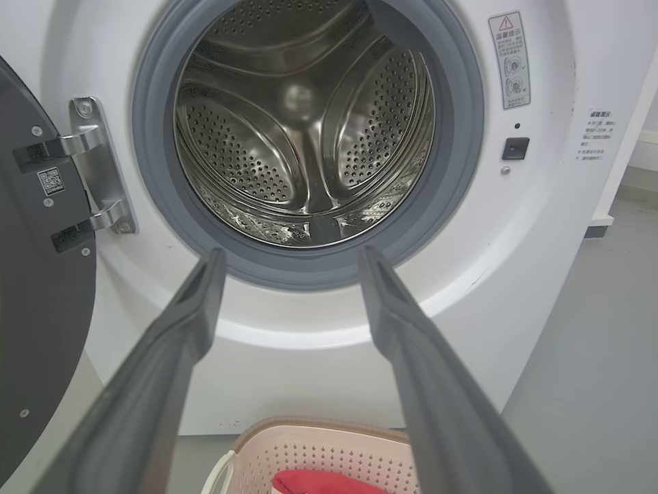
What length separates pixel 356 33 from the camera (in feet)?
1.978

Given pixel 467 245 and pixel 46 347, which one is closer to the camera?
pixel 46 347

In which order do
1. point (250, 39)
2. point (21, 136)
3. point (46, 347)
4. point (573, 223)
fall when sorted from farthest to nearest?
point (250, 39), point (573, 223), point (46, 347), point (21, 136)

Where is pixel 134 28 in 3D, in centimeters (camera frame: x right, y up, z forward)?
(-16.3, 18.4, 25.8)

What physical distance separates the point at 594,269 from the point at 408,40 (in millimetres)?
994

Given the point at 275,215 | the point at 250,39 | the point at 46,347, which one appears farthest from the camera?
the point at 275,215

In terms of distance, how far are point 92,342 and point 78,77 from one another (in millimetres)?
323

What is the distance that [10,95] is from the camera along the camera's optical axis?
215 millimetres

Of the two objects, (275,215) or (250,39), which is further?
(275,215)

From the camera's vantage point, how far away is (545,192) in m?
0.354

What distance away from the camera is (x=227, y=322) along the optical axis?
0.429 meters

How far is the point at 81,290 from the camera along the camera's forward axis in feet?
0.982

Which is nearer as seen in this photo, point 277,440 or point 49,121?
point 49,121

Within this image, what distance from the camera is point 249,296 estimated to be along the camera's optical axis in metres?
0.416

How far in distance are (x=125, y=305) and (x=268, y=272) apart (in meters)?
0.177

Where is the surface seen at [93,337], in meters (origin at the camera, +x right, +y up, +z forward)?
(-0.304, -0.118, 0.407)

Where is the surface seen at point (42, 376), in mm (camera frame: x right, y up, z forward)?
(-263, -120, 282)

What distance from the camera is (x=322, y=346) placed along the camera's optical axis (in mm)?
446

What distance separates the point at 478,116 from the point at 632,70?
0.428 ft

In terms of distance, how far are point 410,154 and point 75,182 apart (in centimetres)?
60.1

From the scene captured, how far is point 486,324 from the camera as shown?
1.468ft

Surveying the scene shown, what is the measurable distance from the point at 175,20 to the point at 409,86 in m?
0.531

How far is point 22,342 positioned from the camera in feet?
0.848
